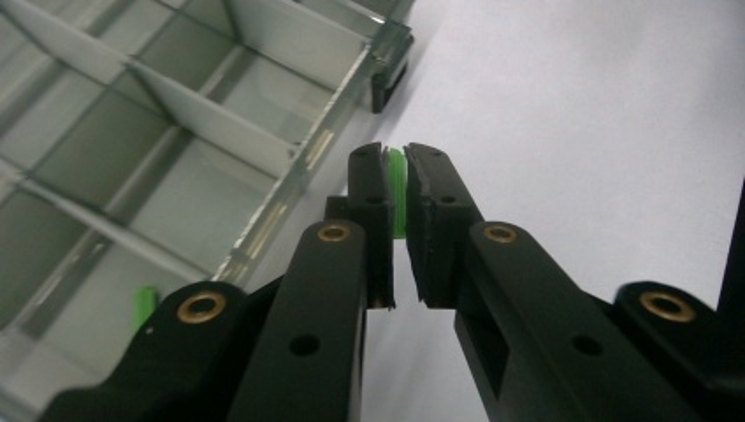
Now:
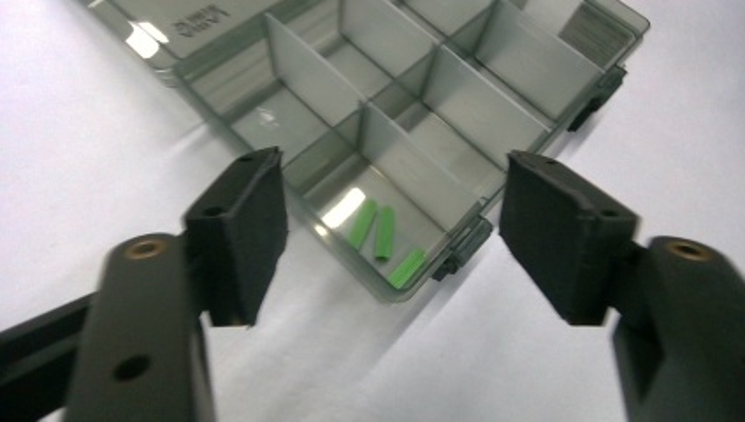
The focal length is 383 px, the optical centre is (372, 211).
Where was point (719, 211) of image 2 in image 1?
[567, 164]
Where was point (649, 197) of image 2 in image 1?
[485, 170]
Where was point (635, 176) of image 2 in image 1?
[466, 148]
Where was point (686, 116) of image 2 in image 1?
[519, 54]
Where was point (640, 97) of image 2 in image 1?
[463, 43]
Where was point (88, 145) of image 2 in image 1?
out of view
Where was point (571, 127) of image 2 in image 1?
[376, 109]
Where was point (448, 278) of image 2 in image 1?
hidden
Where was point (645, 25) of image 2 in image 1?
out of view
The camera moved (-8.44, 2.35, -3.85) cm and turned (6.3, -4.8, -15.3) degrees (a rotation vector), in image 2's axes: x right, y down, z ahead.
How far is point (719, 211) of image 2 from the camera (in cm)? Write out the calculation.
Match in image 1: (567, 164)
Lens distortion: small
With the camera's turn undone = (567, 164) rotated by (-6.3, 4.8, 15.3) degrees = (609, 265)
Shift in x = 609 - 719 = -110 px
Pixels from centre = 609 - 372 = 237 px
Depth = (focal length * move right - pixels from centre * move ahead) / shift = (383 * (-8.44) - 237 * (-3.85)) / (-110) = (-3232.52 - (-912.45)) / (-110) = -2320.07 / (-110) = 21.1 cm
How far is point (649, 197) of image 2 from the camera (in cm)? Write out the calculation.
Match in image 1: (485, 170)
Lens distortion: small
With the camera's turn undone = (485, 170) rotated by (-6.3, 4.8, 15.3) degrees = (522, 248)
Shift in x = 522 - 649 = -127 px
Pixels from centre = 522 - 372 = 150 px
Depth = (focal length * move right - pixels from centre * move ahead) / shift = (383 * (-8.44) - 150 * (-3.85)) / (-127) = (-3232.52 - (-577.5)) / (-127) = -2655.02 / (-127) = 20.9 cm
